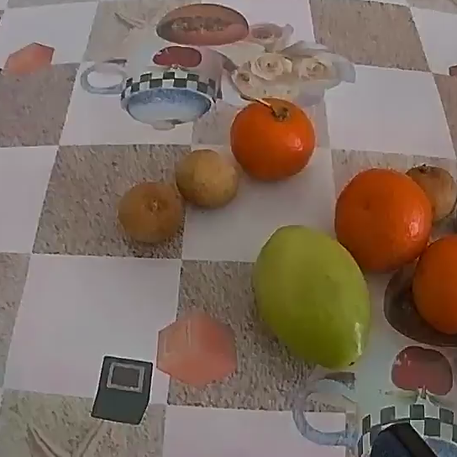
If the wrist camera were rolled a full turn about its viewing axis before the shot, which side of the small round brown fruit at <149, 209> would the green fruit at <312, 301> appear on, left or right?
right

If this photo were flipped upside down, would the small round brown fruit at <149, 209> appear below the green fruit at <312, 301>?
yes

To push the green fruit at <312, 301> closer to the small round brown fruit at <149, 209>, which way in the camera image should the gripper shove it, left or right?
left

